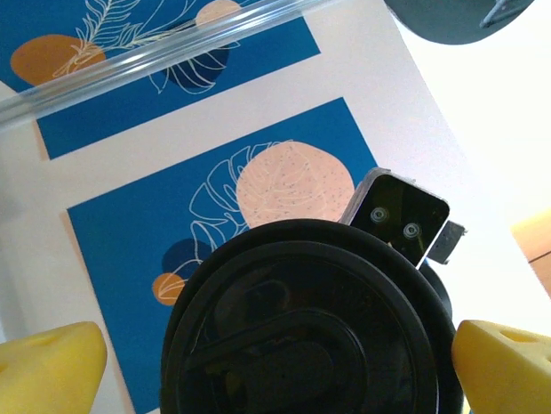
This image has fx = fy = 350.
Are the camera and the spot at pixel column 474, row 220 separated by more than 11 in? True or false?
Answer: True.
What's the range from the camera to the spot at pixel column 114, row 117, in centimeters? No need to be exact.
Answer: 73 cm.
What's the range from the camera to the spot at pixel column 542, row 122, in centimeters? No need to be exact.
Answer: 158 cm.
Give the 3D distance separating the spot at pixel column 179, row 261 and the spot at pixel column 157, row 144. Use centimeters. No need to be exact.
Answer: 25 cm.
